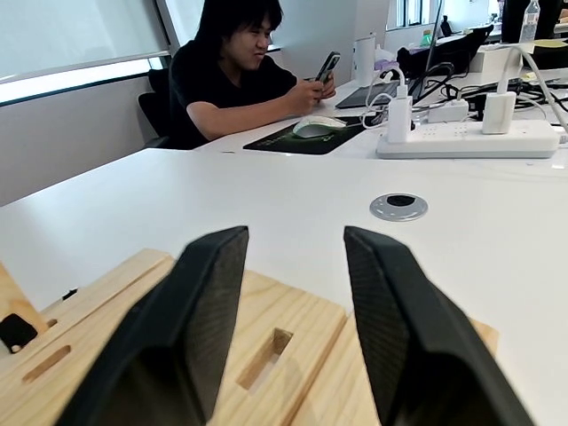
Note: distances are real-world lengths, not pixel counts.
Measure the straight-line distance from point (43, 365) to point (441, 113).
about 26.0 in
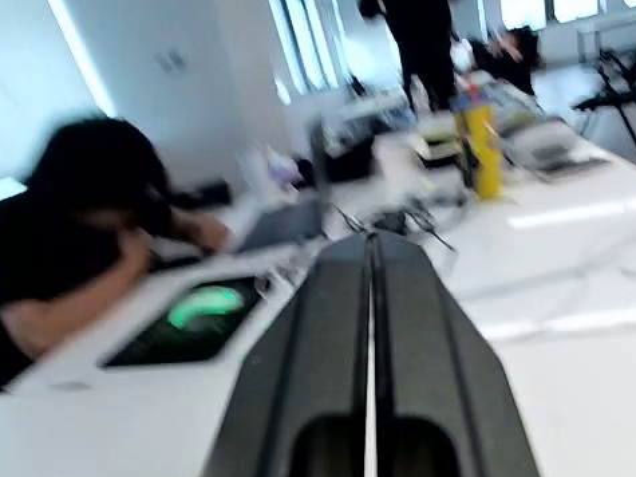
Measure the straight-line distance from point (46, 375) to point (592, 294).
about 28.6 in
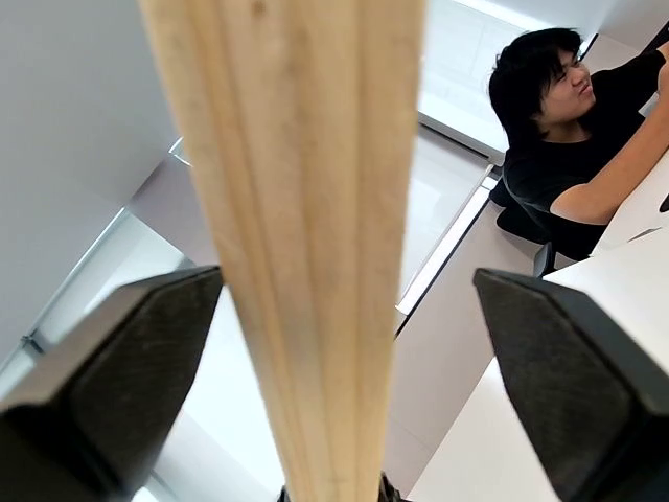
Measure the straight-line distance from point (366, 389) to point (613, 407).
about 2.5 in
